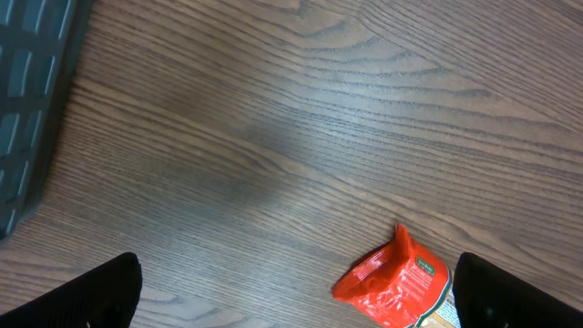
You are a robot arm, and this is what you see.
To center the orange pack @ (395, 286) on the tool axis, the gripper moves 9.4 centimeters right and 14.4 centimeters down.
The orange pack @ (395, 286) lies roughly 21.0 centimeters from the fingertips.
